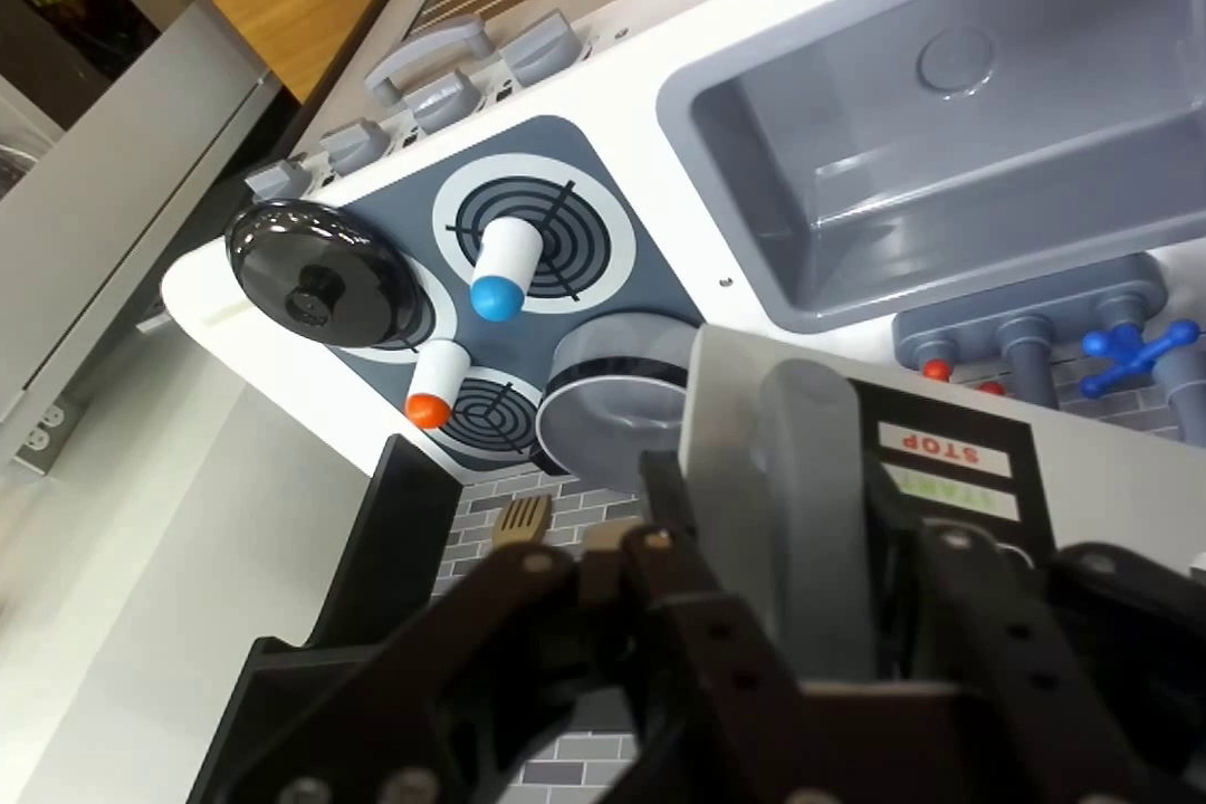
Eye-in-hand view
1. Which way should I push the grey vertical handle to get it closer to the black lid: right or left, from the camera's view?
left
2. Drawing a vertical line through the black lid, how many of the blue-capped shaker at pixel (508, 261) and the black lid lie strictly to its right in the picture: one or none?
one
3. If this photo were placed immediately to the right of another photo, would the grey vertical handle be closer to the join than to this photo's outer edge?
no
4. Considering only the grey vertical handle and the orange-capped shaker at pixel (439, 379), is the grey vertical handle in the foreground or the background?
the foreground
